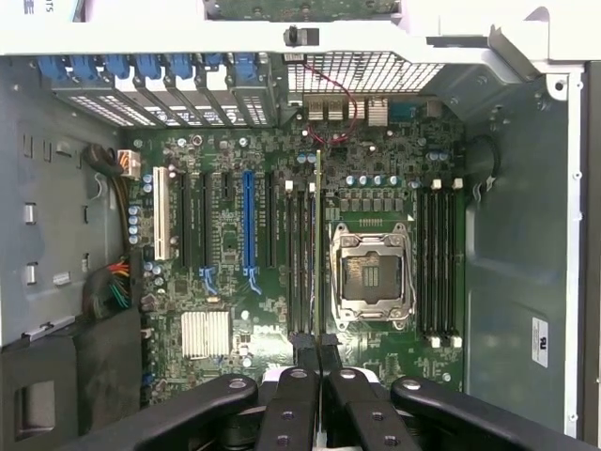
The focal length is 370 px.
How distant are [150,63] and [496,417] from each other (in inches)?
9.63

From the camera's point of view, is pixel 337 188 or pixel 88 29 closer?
pixel 88 29

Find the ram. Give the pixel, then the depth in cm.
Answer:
(319, 236), 34.7 cm

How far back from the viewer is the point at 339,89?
1.000ft

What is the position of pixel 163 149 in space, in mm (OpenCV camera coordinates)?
(-128, -75, 348)

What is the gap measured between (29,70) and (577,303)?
0.357 m

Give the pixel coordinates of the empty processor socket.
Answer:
(371, 274)

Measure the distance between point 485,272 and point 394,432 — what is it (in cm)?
28.1

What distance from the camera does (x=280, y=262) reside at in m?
0.352

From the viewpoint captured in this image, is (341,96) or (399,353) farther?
(399,353)

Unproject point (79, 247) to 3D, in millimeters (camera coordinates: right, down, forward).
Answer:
(-170, 14, 284)

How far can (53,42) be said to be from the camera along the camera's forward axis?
0.648 feet

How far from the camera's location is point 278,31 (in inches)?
7.85

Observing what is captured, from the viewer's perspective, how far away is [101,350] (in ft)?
0.877

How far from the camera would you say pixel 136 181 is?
0.348 metres

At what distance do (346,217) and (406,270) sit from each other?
75 mm

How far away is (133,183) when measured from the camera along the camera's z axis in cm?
34.8

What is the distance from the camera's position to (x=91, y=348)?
10.03 inches

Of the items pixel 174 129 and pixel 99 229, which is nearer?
pixel 99 229
